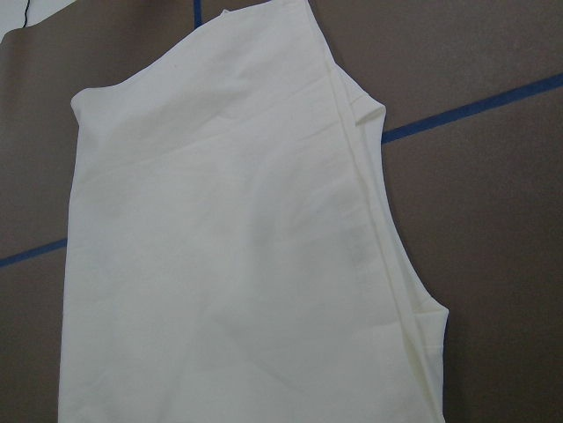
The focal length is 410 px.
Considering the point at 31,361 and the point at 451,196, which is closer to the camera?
the point at 451,196

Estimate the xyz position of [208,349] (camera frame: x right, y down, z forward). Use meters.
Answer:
(-0.058, 0.110, 0.322)

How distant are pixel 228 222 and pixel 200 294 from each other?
0.066 meters

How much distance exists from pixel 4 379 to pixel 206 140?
313 mm

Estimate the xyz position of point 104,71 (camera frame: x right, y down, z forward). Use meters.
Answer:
(-0.229, -0.178, 0.523)

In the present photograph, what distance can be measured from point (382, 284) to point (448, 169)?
0.318 feet

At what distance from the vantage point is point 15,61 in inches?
24.94

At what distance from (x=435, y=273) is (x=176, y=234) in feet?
0.748

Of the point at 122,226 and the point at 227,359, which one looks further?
the point at 122,226

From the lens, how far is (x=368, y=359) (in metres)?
0.274

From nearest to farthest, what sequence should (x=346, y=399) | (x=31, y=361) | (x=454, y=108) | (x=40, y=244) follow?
1. (x=346, y=399)
2. (x=454, y=108)
3. (x=31, y=361)
4. (x=40, y=244)

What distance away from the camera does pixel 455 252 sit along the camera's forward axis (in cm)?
27.6

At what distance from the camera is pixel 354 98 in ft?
1.156

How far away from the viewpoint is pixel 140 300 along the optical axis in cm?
36.9

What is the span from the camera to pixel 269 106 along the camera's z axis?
389 millimetres

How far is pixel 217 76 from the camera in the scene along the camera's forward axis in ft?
1.423

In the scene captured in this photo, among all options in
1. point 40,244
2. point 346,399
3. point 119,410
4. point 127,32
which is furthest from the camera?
point 127,32

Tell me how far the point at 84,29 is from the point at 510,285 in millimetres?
617

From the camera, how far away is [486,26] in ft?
1.065

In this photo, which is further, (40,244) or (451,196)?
(40,244)

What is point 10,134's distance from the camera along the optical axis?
0.565 meters

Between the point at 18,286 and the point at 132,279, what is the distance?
16.2cm

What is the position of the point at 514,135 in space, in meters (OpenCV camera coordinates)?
(0.163, -0.053, 0.287)
